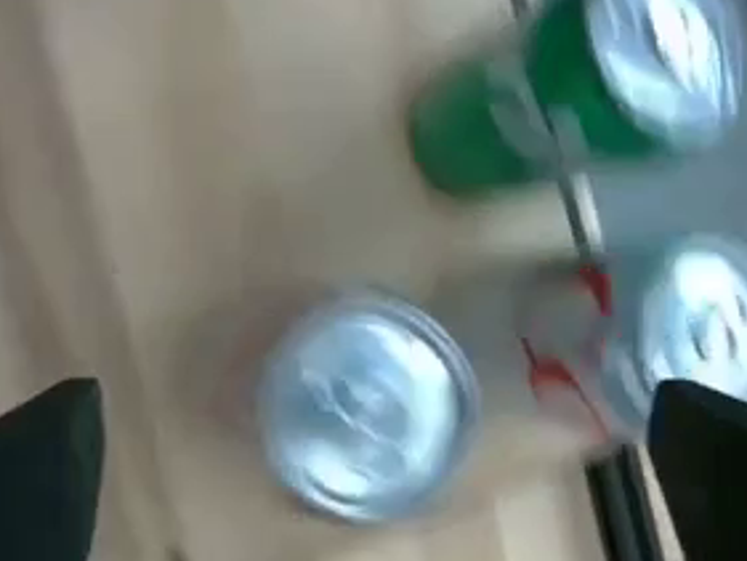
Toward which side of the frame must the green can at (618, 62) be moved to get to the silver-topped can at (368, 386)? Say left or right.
Left.
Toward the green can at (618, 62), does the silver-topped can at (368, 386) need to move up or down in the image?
Up.
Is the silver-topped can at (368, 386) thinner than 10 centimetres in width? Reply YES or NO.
YES.
